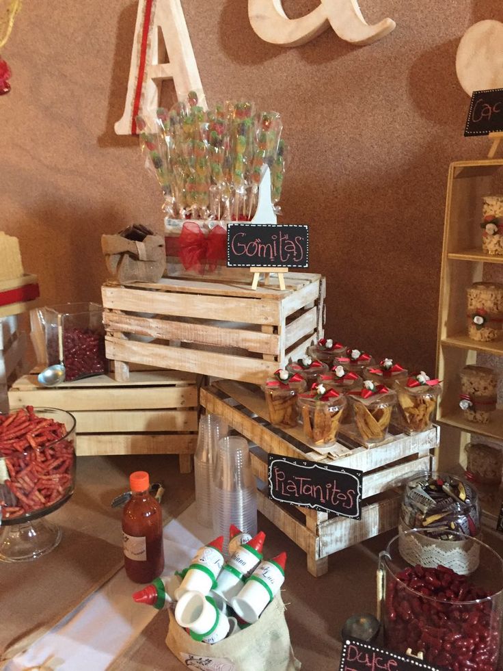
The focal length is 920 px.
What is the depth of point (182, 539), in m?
1.808
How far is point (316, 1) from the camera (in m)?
2.055
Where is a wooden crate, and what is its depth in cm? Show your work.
Position in the image: (360, 458)
Edge pixels: (200, 401), (397, 511)
Size in pixels = √((397 − 200)² + (511 − 401)²) = 226 px
Actual size ≈ 43.1 cm
Distance = focal length × actual size / size in pixels = 920 × 43.1 / 226 = 175.5 cm
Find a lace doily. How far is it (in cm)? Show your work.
Position in the image: (439, 552)
Edge pixels: (398, 544), (479, 561)
Size in pixels = √((479 − 398)² + (561 − 544)²) = 83 px
Actual size ≈ 14.7 cm
Distance = focal length × actual size / size in pixels = 920 × 14.7 / 83 = 162.9 cm
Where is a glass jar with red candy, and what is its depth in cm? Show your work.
Position in the image: (76, 338)
Edge pixels: (65, 303), (87, 377)
Size in pixels = √((87 − 65)² + (377 − 303)²) = 77 px
Actual size ≈ 17.3 cm
Distance = focal length × actual size / size in pixels = 920 × 17.3 / 77 = 206.7 cm
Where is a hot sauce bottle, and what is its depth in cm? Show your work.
Position in the image: (143, 532)
Edge pixels: (140, 470), (144, 581)
Size in pixels = √((144 − 140)² + (581 − 470)²) = 111 px
Actual size ≈ 20.2 cm
Distance = focal length × actual size / size in pixels = 920 × 20.2 / 111 = 167.4 cm
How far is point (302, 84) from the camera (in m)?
2.122
